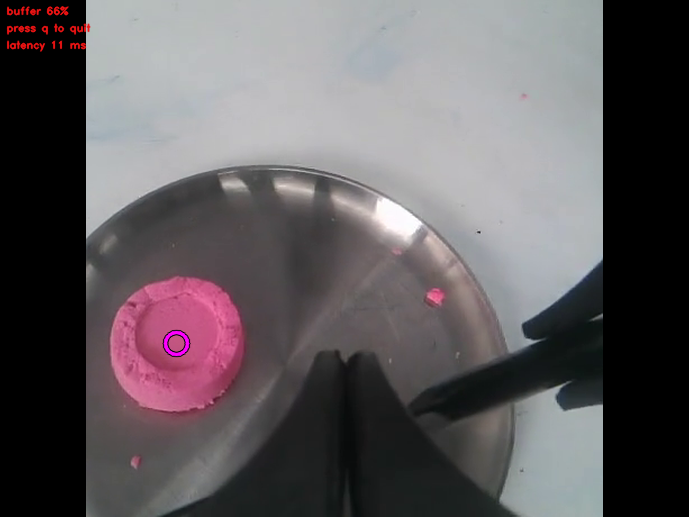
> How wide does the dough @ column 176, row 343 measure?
About 0.065 metres
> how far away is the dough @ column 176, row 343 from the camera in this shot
About 0.281 metres
